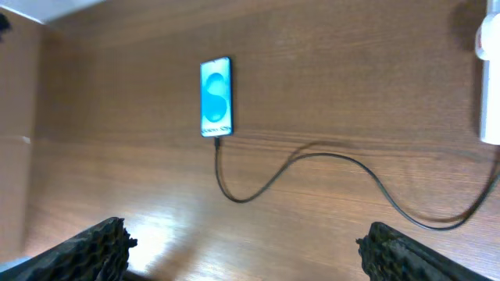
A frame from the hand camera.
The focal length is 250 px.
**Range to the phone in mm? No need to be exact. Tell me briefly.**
About 518 mm.

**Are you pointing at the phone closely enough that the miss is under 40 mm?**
No

